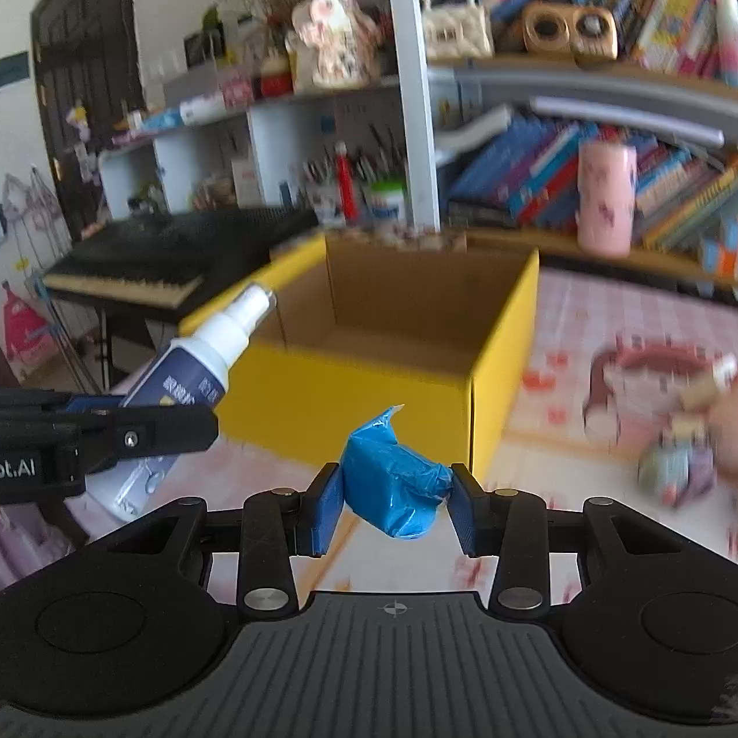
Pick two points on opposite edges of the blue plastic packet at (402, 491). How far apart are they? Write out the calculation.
Actual span ≈ 4.1 cm
Endpoints: (355, 430), (430, 527)
Span in the image = sqrt((430 - 355)^2 + (527 - 430)^2) = 123 px
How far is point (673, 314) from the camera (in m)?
0.49
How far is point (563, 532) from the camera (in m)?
0.08
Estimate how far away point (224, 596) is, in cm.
24.7
